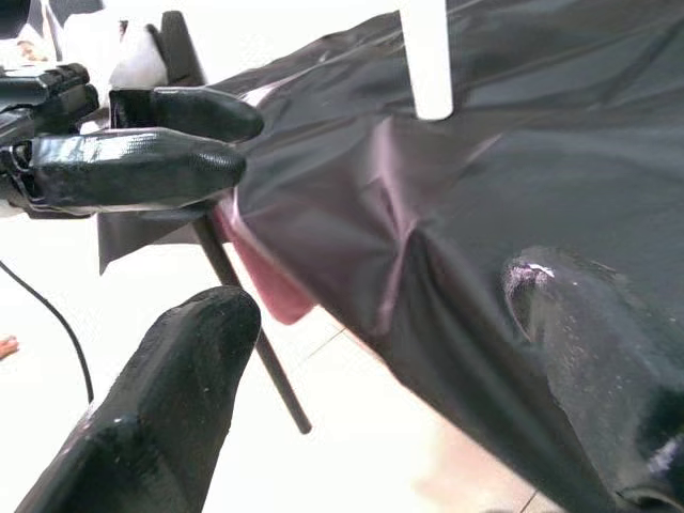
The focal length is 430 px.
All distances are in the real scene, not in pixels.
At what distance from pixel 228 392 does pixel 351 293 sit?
0.115 metres

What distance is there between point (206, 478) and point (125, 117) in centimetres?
16.7

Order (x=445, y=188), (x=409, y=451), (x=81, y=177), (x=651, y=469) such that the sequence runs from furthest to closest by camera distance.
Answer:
(x=409, y=451)
(x=445, y=188)
(x=81, y=177)
(x=651, y=469)

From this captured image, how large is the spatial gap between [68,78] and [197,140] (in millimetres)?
74

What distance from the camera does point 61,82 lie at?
0.163 m

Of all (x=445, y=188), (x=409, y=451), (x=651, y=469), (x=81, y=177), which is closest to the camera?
(x=651, y=469)

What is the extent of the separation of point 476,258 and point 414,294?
0.029m

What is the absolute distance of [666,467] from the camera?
5.9 centimetres

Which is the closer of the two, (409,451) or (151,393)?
(151,393)

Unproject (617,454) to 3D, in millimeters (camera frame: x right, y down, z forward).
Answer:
(42, 31, 65)

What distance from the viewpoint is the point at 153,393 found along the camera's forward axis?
0.063m

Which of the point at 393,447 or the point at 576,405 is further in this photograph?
the point at 393,447

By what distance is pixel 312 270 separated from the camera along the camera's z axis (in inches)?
8.40

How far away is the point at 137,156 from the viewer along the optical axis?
0.436ft

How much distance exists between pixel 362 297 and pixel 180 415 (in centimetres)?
12.9

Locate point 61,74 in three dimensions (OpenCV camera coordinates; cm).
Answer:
(-10.8, -6.8, 16.6)

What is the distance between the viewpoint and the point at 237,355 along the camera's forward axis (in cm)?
9.1

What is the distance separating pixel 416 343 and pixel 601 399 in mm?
105

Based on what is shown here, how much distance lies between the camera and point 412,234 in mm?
192

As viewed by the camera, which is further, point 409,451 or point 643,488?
point 409,451

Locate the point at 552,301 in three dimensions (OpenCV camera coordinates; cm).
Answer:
(3.9, 0.9, 8.1)

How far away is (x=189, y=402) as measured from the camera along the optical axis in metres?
0.070

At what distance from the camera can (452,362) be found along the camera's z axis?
161 mm
